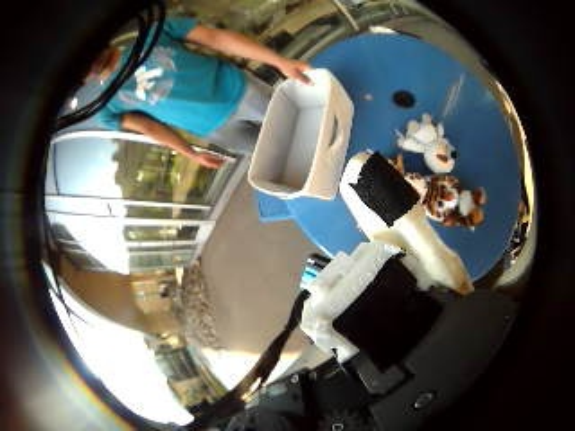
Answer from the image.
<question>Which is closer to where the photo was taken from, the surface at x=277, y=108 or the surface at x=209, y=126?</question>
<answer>surface at x=277, y=108</answer>
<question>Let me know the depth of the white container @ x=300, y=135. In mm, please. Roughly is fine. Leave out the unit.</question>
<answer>447</answer>
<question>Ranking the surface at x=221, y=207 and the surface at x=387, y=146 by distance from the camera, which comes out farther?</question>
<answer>surface at x=221, y=207</answer>
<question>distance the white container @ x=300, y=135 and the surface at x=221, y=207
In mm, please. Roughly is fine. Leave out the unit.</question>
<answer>2385</answer>
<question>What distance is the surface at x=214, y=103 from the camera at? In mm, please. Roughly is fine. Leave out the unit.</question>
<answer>384</answer>
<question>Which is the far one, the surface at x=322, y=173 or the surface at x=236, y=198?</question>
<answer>surface at x=236, y=198</answer>
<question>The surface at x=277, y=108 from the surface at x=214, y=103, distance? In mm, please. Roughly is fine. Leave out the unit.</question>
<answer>249</answer>
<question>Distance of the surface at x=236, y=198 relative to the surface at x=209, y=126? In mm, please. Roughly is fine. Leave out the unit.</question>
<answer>1809</answer>
